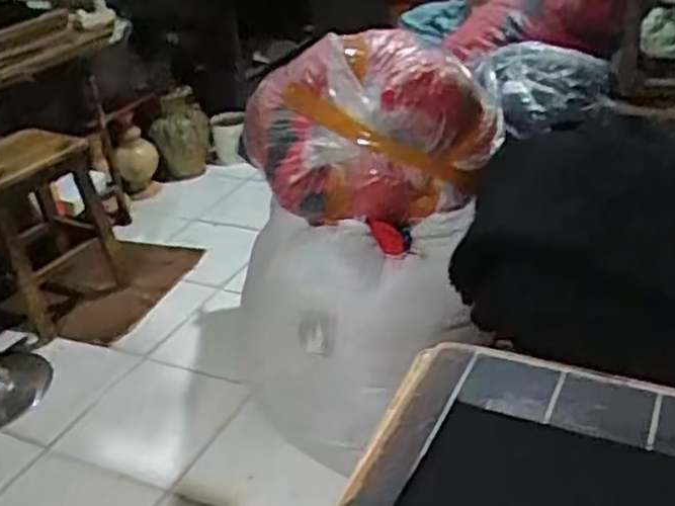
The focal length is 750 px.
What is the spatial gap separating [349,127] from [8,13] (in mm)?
1482

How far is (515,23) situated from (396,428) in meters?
1.68

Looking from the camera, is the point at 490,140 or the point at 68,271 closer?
the point at 490,140

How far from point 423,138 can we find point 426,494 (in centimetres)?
90.1

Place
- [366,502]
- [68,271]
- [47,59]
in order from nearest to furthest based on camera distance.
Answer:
[366,502]
[47,59]
[68,271]

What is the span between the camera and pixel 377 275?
57.59 inches

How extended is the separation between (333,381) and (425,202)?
0.41 meters

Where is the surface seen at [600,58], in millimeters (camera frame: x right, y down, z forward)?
(601, -445, 1704)

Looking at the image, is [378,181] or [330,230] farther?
[330,230]

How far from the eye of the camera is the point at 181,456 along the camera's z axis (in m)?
2.08

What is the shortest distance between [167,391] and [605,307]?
1.30 meters

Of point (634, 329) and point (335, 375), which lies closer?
point (634, 329)

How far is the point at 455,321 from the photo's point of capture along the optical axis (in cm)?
150.0

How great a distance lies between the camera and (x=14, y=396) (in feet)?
7.32

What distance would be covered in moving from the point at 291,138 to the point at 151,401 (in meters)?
0.92

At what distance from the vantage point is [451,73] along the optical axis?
58.88 inches

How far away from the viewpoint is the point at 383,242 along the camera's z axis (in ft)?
5.04

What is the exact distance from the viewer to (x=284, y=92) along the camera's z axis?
1.58 m

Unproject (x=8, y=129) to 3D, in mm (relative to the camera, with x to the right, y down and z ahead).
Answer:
(-1112, -420, 2575)

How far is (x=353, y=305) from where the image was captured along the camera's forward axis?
4.840ft

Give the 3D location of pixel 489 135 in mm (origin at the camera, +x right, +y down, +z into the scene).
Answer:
(314, -244, 1549)

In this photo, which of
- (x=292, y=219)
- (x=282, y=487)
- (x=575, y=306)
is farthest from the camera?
(x=282, y=487)

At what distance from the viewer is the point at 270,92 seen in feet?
5.44
